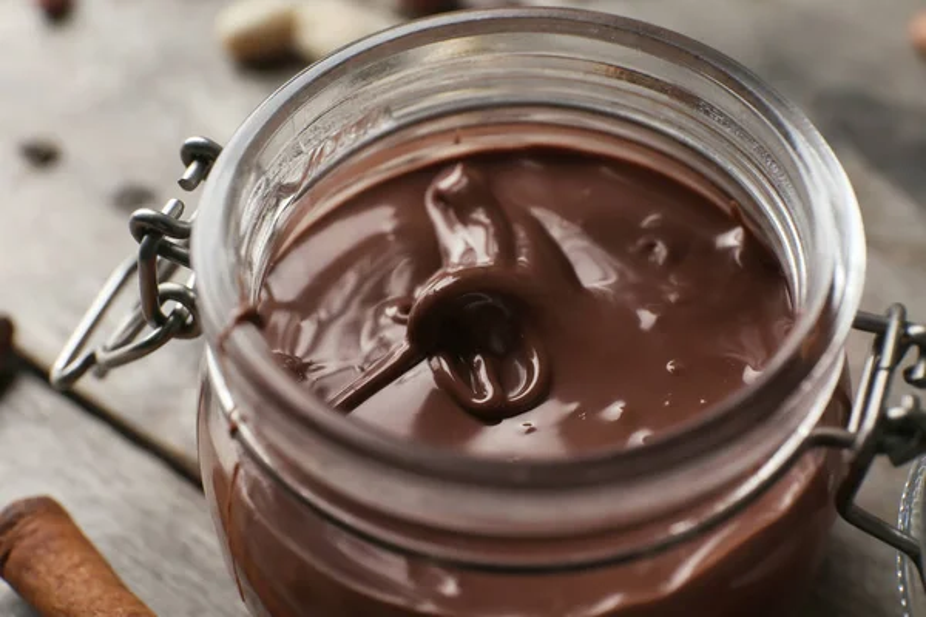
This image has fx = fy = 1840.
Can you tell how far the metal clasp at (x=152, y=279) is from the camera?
24.6 cm
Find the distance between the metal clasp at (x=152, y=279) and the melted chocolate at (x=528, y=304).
5.0 cm
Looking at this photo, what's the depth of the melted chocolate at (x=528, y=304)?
24.4 cm
